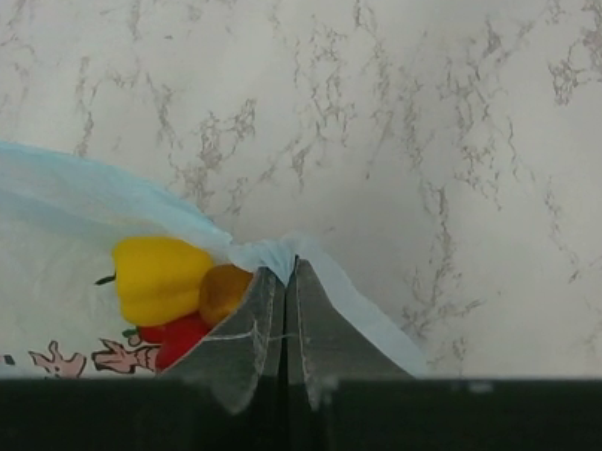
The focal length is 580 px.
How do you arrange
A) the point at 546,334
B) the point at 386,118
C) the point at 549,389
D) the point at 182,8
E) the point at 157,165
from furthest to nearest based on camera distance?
the point at 182,8
the point at 157,165
the point at 386,118
the point at 546,334
the point at 549,389

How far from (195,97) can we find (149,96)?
0.06 metres

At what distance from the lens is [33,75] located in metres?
0.72

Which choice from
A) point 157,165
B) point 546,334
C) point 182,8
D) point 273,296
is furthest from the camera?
point 182,8

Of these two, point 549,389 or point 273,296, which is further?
point 273,296

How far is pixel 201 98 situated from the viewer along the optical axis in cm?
65.2

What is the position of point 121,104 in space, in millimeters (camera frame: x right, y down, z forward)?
(-211, -142, 675)

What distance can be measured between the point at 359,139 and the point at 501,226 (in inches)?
6.41

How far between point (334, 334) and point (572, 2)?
61.9cm

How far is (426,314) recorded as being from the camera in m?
0.52

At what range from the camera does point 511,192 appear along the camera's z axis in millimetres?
540

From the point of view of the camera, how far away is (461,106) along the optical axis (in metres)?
0.58

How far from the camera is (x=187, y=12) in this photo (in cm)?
70.1

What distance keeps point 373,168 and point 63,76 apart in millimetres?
412

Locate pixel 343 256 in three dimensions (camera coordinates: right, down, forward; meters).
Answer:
(0.040, 0.029, 0.556)

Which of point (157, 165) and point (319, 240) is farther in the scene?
point (157, 165)

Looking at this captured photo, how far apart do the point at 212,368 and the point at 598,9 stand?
2.092ft

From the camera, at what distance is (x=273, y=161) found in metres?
0.61

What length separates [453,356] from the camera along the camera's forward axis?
1.659ft

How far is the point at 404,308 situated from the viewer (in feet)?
1.73

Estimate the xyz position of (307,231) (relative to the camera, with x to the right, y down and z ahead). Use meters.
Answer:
(0.006, 0.005, 0.572)

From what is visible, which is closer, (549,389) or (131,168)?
(549,389)

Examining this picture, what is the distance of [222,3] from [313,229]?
319 mm
